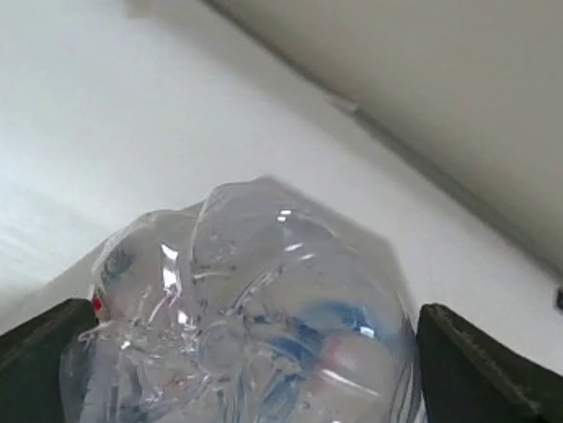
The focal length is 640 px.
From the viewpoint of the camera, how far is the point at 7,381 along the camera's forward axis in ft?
0.33

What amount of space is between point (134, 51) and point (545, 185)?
0.52 metres

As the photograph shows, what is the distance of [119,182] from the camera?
573 millimetres

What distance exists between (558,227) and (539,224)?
0.086ft

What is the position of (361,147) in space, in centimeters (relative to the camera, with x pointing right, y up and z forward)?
(9.4, 7.4, 75.9)

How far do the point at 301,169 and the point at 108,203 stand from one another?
0.735ft

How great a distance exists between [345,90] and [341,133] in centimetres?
4.9

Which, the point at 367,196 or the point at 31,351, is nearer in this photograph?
the point at 31,351

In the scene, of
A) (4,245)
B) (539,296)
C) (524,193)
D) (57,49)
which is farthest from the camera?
(539,296)

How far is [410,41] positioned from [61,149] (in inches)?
13.65

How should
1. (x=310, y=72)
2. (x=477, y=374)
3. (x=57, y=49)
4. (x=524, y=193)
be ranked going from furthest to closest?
(x=524, y=193), (x=310, y=72), (x=57, y=49), (x=477, y=374)

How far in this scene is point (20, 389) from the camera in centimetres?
10.5

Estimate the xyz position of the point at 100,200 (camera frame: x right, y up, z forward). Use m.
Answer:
(-0.158, 0.010, 0.559)

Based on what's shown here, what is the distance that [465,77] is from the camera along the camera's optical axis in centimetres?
66.3

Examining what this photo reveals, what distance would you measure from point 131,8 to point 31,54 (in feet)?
0.37

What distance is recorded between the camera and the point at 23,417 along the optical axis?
0.11 meters

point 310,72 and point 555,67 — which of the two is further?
point 310,72

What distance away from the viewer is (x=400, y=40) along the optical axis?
2.100 feet

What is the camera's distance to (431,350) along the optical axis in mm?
136

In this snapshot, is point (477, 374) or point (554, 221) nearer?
point (477, 374)

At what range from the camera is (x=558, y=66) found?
60.7cm

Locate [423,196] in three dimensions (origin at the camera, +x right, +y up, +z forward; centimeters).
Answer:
(17.9, 1.8, 81.1)

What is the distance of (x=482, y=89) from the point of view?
0.67 metres
